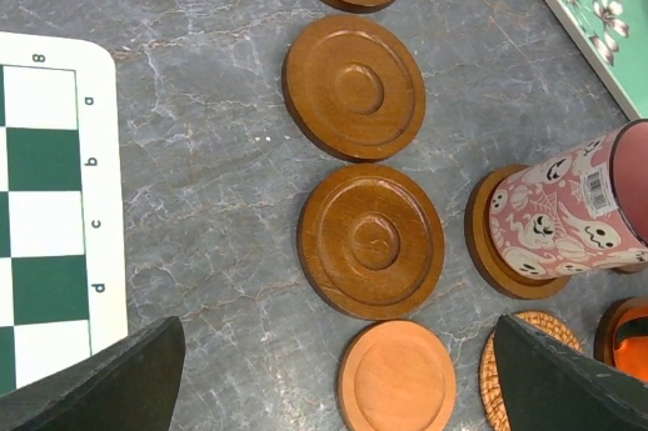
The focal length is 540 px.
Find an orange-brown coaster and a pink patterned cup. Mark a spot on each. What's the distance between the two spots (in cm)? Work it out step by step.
Orange-brown coaster: pixel (397, 384), depth ≈ 36.9 cm
Pink patterned cup: pixel (603, 209), depth ≈ 31.6 cm
Difference across the image ≈ 16.3 cm
Depth difference = 36.9 − 31.6 = 5.3 cm
Total distance = √(difference across the image² + depth difference²) = √(16.3² + 5.3²) = 17.1 cm
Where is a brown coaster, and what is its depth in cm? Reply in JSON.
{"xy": [353, 84], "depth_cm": 39.1}
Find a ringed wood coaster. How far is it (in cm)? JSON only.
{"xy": [522, 287], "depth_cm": 41.9}
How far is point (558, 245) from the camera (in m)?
0.359
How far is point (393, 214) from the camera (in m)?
0.384
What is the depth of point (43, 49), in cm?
31.4
